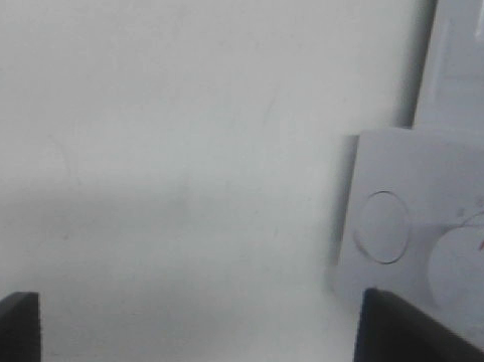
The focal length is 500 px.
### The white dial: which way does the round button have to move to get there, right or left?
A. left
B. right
B

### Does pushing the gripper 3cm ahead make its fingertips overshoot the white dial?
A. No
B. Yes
A

